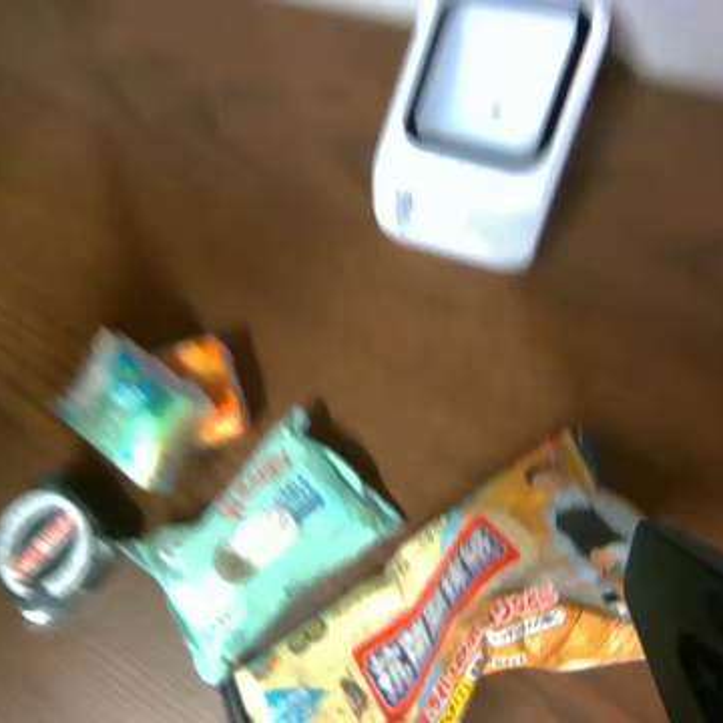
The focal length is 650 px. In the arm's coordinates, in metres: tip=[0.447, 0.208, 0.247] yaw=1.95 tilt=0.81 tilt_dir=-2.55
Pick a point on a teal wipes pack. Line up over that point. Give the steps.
Teal wipes pack: pixel (294, 521)
Going straight down, the gripper lands at: (376, 603)
Offset right in the image: about -0.038 m
Offset up in the image: about 0.037 m
Image right, in the arm's axes = (cos(yaw), sin(yaw)) = (cos(1.95), sin(1.95)) = (-0.370, 0.929)
Image up, in the arm's axes = (-sin(yaw), cos(yaw)) = (-0.929, -0.370)
Move = offset right * image right + offset up * image up = -0.038 * (-0.370, 0.929) + 0.037 * (-0.929, -0.370) = (-0.020, -0.049) m
Goal = tip + move = (0.447, 0.208) + (-0.020, -0.049) = (0.427, 0.159) m
Length of the move = sqrt((-0.020)^2 + (-0.049)^2) = 0.053 m
Already lined up (within 0.02 m)? 0.053 >= 0.02, so no
